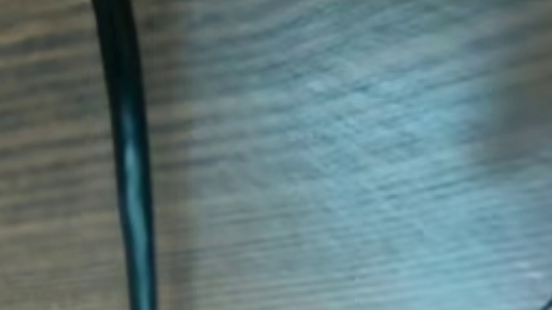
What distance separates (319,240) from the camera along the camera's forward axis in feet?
0.42

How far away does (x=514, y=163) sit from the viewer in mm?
115

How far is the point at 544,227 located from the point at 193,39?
0.222 ft

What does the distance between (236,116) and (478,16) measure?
0.04 meters

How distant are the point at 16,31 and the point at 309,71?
47mm

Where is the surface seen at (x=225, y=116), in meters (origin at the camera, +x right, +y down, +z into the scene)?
(-0.008, -0.006, 0.114)

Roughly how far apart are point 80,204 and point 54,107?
0.86 inches

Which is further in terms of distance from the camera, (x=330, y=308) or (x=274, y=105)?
(x=330, y=308)

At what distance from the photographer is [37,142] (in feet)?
0.40

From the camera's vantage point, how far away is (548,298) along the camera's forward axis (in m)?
0.13

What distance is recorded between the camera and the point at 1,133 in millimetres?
120

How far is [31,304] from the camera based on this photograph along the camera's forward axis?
0.15 m

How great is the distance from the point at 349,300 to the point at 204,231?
3.2 centimetres

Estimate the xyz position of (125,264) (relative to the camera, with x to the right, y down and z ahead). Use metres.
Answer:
(-0.030, 0.022, 0.139)

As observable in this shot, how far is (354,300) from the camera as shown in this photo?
0.456ft

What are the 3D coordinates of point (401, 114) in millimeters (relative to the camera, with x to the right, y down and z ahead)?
(19, -7, 111)

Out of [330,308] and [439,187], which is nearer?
[439,187]

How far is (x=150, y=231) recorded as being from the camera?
13.2 cm

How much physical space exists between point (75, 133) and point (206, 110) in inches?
0.95

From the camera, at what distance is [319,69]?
0.11 m
